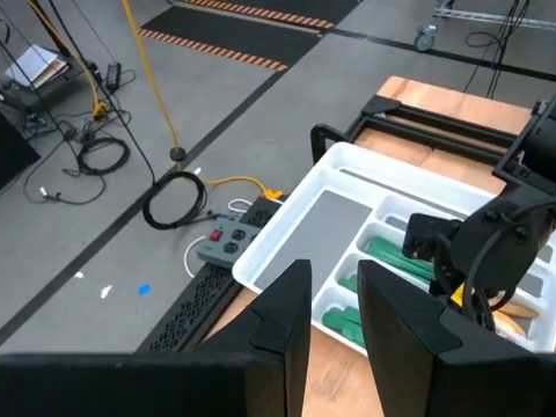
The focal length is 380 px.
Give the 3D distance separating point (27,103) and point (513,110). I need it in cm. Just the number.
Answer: 265.0
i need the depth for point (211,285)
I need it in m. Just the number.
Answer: 0.877
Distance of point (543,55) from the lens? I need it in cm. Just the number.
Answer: 215.7
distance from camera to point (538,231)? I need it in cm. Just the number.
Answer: 26.7
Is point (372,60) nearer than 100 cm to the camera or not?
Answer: nope
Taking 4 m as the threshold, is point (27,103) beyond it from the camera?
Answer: nope
